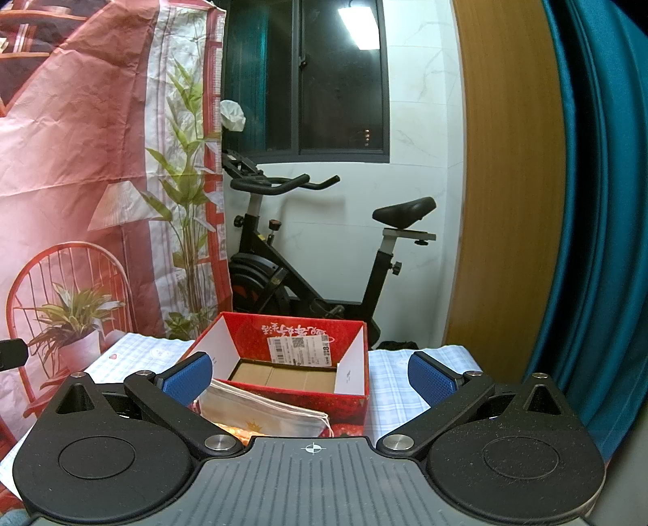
Input: Under 2 m from the camera, the exercise bike?
Output: yes
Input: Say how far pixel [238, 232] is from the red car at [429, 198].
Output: I can't tell, because I don't see any red car.
